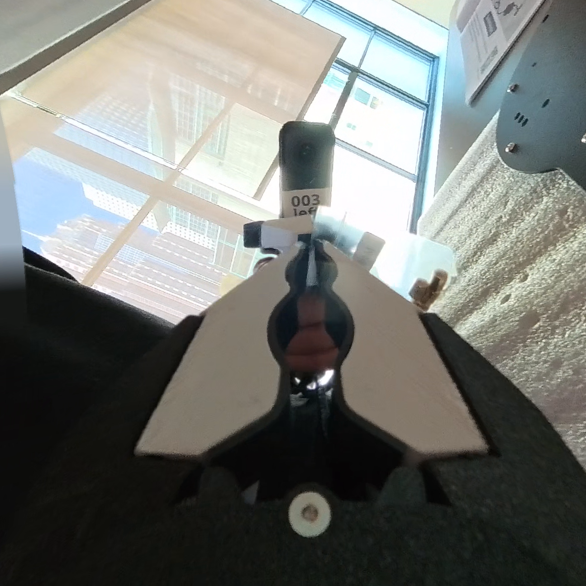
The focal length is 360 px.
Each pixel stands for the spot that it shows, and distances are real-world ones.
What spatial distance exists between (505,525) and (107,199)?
221.1cm

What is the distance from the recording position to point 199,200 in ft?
7.06

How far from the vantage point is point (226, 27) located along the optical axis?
2794mm

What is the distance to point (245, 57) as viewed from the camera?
270.4 cm

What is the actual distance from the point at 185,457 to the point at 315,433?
168 millimetres

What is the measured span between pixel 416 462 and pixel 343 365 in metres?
0.02

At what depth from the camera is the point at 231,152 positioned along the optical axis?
2280 millimetres

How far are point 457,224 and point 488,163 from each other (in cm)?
4.1

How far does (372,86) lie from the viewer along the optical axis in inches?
136.41

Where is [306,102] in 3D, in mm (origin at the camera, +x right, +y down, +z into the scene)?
(114, -1461, 2715)

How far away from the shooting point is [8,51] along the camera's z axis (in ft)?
6.45

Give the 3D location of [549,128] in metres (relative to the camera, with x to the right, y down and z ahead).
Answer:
(0.117, -0.075, 0.156)

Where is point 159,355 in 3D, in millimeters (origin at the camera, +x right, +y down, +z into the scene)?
(-30, 14, 86)

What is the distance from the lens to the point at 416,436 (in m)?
0.07

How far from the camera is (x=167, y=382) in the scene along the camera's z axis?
7.9cm

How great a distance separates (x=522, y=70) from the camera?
0.20 metres
